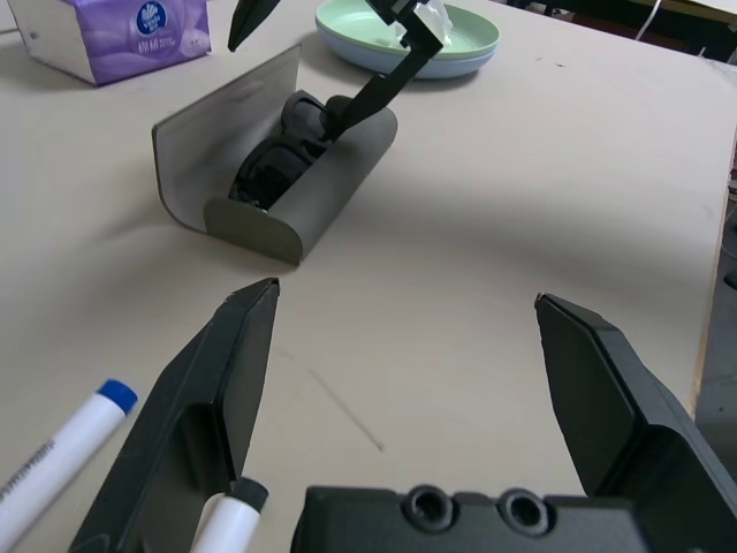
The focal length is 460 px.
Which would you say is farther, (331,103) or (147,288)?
(331,103)

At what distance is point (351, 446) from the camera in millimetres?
185

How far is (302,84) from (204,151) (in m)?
0.180

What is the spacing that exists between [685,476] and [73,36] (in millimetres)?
442

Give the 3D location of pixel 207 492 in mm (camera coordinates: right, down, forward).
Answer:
(-30, 40, 86)

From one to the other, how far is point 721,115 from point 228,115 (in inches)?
20.24

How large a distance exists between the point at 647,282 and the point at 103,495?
299 mm

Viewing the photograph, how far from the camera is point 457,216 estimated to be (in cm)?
30.2

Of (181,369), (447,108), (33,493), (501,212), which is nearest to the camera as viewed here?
(181,369)

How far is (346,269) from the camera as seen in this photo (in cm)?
25.5

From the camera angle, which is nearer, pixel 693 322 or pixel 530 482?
pixel 530 482

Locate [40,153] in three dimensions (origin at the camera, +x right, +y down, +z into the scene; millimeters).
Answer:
(-215, -83, 298)

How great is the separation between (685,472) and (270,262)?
212 mm

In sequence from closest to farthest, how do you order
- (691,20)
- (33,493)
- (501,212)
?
(33,493), (501,212), (691,20)

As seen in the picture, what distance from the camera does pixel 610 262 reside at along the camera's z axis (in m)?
0.286

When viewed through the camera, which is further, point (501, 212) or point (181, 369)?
point (501, 212)

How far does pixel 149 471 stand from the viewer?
0.065 meters

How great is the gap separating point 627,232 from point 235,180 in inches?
10.32

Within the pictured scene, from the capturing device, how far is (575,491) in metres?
0.182

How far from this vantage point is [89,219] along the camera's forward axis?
0.260 metres

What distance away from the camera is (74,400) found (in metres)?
0.186

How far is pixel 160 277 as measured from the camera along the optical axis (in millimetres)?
236

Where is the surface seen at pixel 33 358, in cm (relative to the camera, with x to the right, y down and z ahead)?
(-14.5, 3.5, 19.7)
